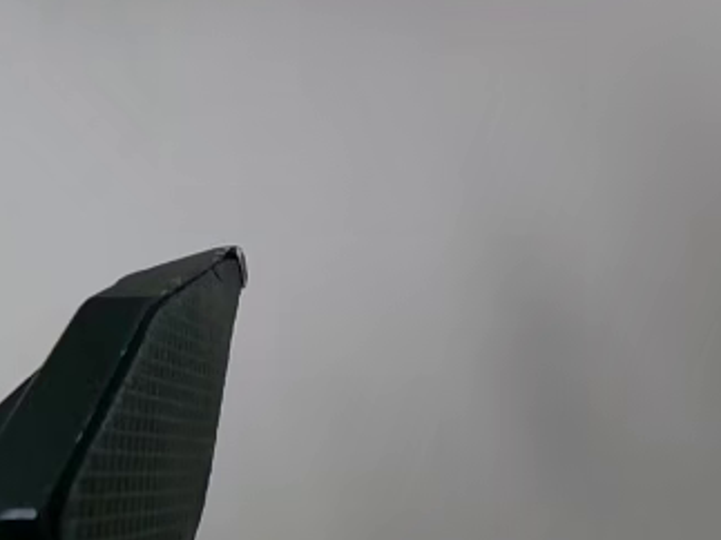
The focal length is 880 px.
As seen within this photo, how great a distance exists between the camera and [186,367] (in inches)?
3.44

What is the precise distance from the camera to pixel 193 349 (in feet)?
0.293

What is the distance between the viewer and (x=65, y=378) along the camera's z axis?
0.071 meters

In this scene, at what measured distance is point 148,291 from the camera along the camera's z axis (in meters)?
0.083

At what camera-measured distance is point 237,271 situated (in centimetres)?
10.7

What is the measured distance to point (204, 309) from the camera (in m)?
0.094

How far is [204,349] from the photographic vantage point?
3.71 inches
